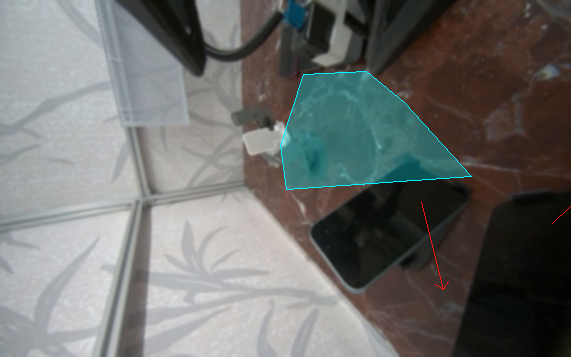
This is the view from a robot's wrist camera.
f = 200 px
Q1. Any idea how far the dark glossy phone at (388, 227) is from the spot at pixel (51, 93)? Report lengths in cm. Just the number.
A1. 87.1

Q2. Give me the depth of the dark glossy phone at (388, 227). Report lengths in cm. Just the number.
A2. 18.6

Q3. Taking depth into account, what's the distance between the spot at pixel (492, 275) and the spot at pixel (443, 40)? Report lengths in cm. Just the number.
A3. 21.3

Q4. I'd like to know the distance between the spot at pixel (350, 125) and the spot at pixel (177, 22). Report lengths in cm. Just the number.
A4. 29.6

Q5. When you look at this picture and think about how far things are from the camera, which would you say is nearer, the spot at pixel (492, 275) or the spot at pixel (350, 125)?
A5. spot at pixel (492, 275)

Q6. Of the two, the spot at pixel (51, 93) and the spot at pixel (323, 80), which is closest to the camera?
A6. spot at pixel (323, 80)

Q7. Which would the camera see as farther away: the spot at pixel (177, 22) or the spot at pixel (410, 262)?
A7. spot at pixel (410, 262)

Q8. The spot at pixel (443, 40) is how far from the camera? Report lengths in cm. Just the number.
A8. 20.8

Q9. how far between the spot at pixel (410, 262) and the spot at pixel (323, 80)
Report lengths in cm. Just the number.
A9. 30.7

